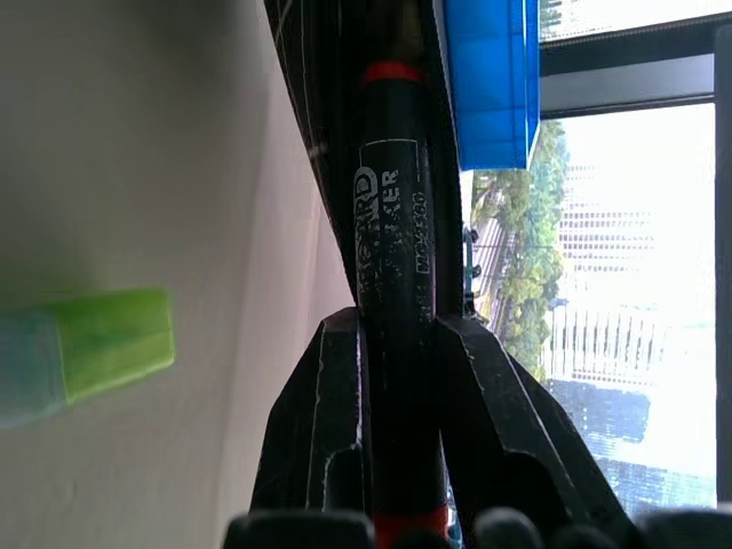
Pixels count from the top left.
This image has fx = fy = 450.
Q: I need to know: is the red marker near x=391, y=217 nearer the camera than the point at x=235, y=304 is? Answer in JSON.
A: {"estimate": true}
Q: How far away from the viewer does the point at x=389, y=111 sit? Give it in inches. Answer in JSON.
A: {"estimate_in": 3.7}
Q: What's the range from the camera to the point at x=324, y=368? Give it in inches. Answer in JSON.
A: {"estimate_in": 2.8}
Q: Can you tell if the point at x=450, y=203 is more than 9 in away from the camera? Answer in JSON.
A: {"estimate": false}
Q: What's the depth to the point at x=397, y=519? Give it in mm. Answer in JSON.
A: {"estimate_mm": 85}
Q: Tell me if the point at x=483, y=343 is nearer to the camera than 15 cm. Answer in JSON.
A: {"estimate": true}
